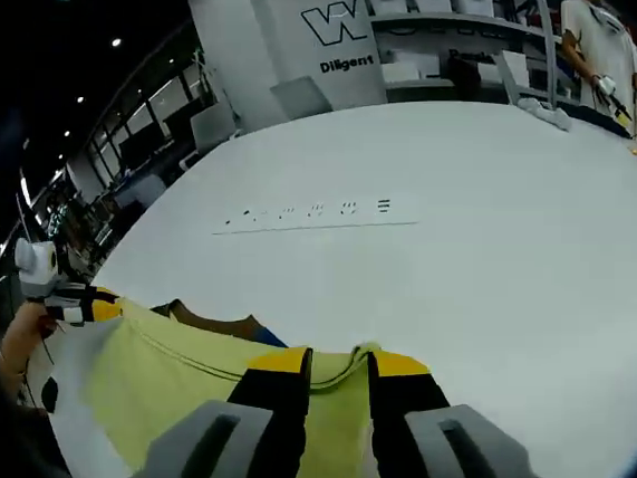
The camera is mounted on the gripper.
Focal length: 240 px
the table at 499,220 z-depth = 0.201 meters
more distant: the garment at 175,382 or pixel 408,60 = Pixel 408,60
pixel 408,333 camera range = 0.155 meters
